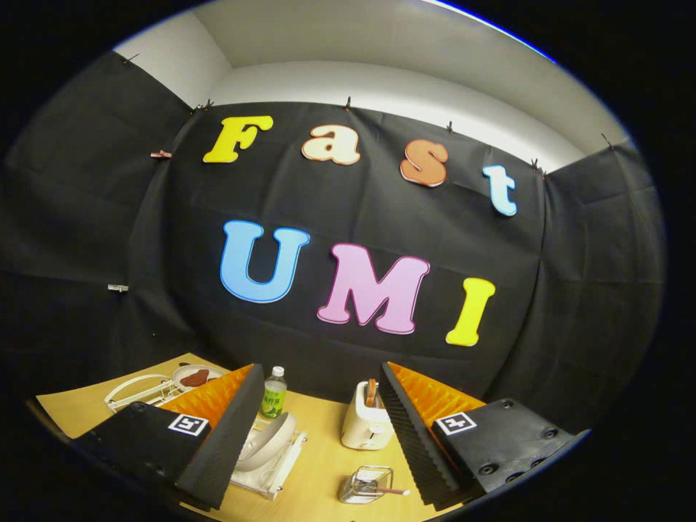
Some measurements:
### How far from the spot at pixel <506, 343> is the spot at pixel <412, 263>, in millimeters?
636

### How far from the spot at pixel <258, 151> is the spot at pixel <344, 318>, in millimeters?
851

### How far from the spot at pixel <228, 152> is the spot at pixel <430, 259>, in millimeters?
1002

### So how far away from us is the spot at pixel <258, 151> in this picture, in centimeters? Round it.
87

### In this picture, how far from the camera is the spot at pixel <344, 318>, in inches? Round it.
31

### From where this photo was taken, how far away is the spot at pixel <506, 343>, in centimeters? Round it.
83

